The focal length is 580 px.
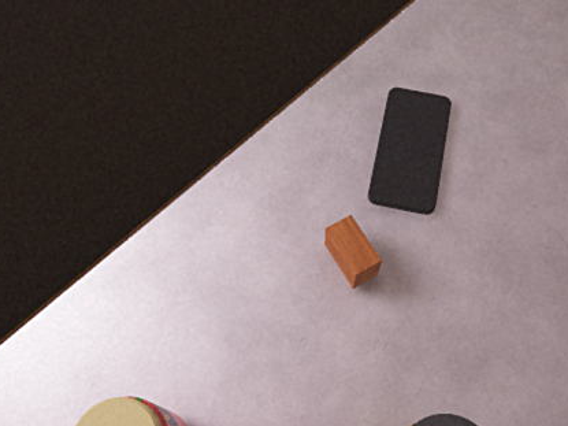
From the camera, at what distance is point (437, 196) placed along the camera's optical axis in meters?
0.593

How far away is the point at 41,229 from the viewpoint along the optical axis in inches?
42.75

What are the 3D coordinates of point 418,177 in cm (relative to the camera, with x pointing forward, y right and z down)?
(60.2, 14.2, -3.8)

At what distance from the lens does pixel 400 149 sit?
61.7 centimetres

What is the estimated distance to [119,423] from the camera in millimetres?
413

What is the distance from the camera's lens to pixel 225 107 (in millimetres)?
1255

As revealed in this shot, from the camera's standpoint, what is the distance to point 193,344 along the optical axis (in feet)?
1.798

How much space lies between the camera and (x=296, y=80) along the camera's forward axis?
55.12 inches

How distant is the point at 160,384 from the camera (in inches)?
21.02

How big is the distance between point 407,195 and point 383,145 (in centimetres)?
6.3

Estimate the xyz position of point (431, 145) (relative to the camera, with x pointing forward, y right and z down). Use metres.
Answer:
(0.617, 0.160, -0.073)

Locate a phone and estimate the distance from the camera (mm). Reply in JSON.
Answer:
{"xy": [409, 151], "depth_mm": 615}
